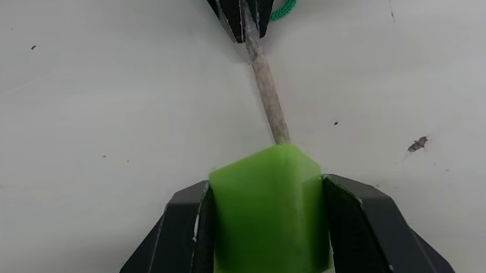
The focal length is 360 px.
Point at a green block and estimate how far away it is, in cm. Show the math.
Pixel: (268, 213)
Endpoints: (216, 217), (325, 209)
Size in the image = sqrt((325 - 216)**2 + (217 - 209)**2) = 109 px
Real size ~ 2.7 cm
Depth = focal length * real size / size in the image = 360 * 2.7 / 109 = 8.9 cm
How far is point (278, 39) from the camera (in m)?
0.11
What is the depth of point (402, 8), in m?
0.12
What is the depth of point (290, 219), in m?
0.08
